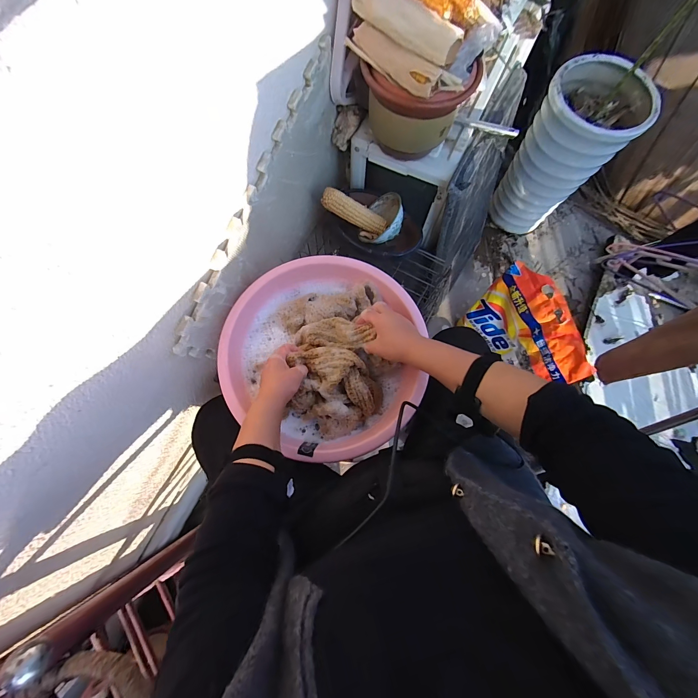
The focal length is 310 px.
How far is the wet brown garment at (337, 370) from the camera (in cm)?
54.3
